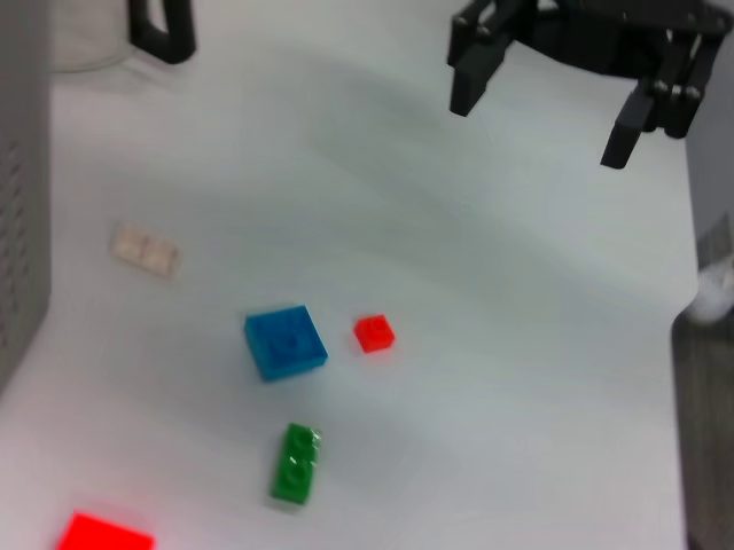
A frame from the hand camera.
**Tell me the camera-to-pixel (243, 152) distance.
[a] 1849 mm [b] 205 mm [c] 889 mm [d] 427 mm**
[d]

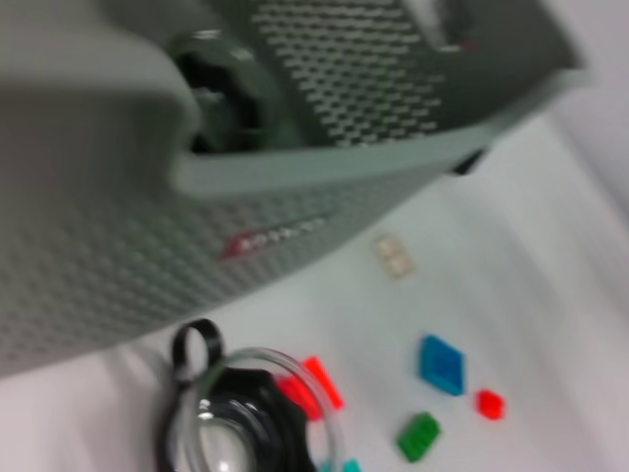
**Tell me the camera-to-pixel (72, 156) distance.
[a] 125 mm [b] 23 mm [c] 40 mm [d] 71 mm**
[a]

